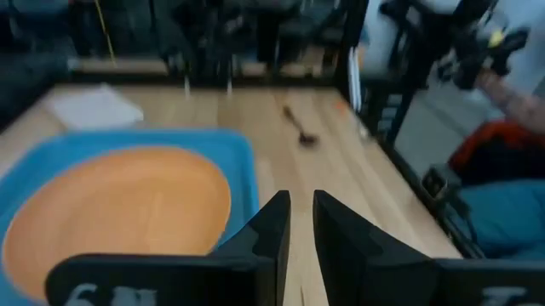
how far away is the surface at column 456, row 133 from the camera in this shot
2162 mm
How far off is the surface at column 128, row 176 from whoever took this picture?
424 mm
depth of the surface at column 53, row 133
514 mm
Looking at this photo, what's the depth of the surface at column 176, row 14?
506 mm
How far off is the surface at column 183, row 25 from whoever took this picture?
513 mm
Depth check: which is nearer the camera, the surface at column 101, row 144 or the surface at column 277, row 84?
The surface at column 101, row 144
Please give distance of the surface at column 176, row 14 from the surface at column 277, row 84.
334 mm
